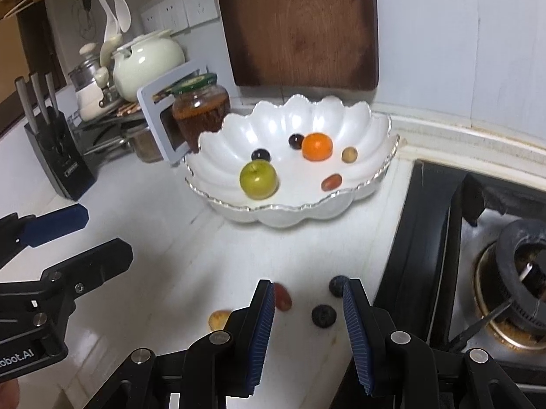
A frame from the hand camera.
- need width of the green apple seen at <258, 180>
(in metres) Just the number.
= 0.046
- Looking at this photo, what's the depth of the red grape seen at <282, 297> (metres)? Just the number.
= 0.235
- Find the real distance, not the image one, between the white scalloped bowl seen at <362, 119> and the gas stove seen at <532, 277>. (in metres) Just the number.
= 0.317
- please estimate depth for the white scalloped bowl seen at <362, 119>
(in metres) Just the number.
= 0.388
